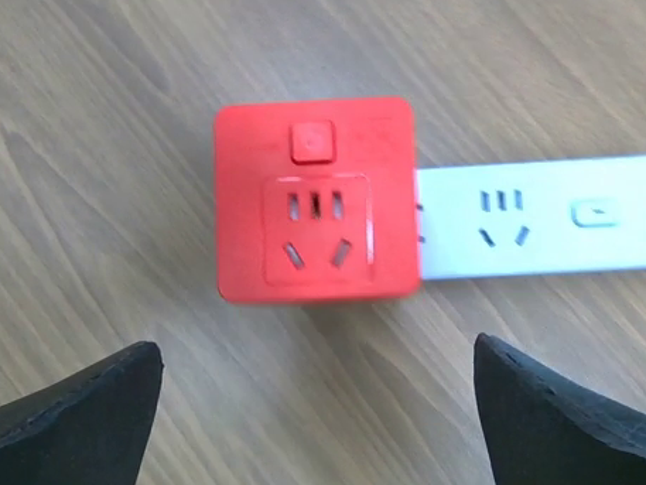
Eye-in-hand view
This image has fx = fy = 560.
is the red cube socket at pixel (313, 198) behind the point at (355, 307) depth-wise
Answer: no
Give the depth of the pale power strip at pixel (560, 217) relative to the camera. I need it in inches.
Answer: 8.5 in
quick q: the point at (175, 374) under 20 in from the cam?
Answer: yes
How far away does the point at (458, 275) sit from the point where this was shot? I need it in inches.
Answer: 8.5 in
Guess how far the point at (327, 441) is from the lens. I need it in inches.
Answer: 9.3 in
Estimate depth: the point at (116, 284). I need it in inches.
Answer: 10.0 in
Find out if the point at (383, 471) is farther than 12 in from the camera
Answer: no
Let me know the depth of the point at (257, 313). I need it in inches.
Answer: 9.7 in
